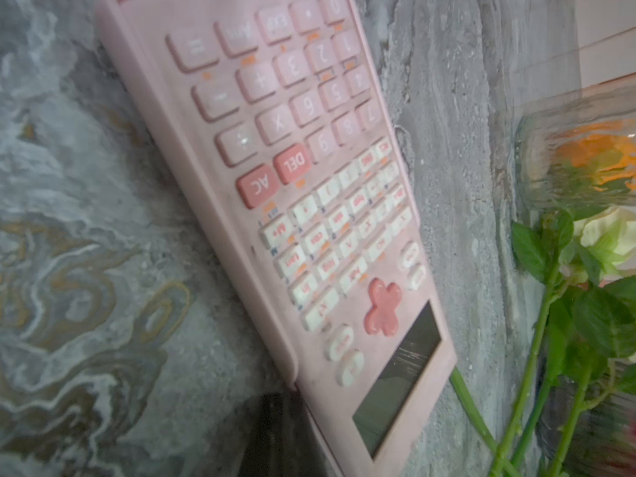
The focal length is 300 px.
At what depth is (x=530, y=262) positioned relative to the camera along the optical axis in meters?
0.248

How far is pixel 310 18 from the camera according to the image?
8.6cm

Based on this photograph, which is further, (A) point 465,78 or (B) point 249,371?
(A) point 465,78

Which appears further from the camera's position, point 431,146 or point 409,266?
point 431,146

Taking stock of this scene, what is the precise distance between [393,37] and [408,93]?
0.025 m

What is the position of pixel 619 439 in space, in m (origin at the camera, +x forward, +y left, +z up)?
(0.254, -0.220, -0.138)

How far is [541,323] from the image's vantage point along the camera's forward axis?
0.913 ft

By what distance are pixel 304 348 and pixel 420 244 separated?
2.57 inches

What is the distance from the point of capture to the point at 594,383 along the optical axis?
268mm

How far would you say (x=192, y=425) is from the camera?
77mm

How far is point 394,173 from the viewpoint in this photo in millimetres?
113

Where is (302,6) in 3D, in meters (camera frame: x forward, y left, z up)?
(0.084, 0.005, 0.061)

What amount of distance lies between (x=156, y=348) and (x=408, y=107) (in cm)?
14.5

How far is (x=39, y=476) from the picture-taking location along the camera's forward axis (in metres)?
0.054

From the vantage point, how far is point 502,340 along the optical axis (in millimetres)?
237

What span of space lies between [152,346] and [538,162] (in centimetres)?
28.4

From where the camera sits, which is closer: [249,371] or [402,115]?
[249,371]

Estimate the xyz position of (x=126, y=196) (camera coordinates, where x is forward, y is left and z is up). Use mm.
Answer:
(65, 45, 9)

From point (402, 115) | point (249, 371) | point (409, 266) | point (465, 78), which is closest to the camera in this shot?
point (249, 371)

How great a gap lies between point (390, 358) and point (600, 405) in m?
0.255

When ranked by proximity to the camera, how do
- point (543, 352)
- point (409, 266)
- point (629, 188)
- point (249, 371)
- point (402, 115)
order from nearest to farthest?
point (249, 371)
point (409, 266)
point (402, 115)
point (629, 188)
point (543, 352)

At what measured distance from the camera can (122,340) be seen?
0.065 meters

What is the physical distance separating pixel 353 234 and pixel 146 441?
2.98 inches
